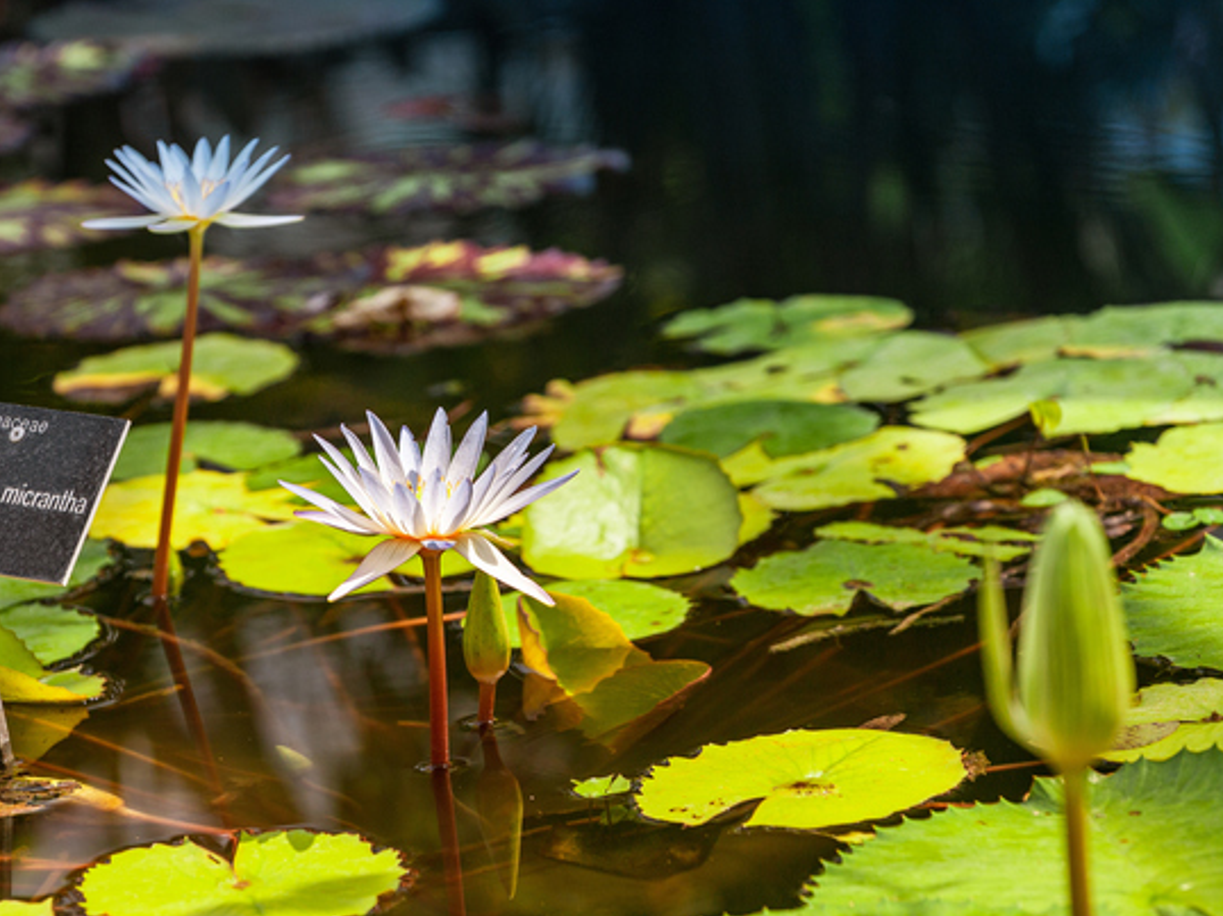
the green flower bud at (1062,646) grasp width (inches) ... 1.6
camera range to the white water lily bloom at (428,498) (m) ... 0.840
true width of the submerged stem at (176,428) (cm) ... 0.7
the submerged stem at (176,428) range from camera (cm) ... 101.1
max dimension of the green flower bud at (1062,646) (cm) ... 7.6
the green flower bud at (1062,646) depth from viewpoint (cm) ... 58.2
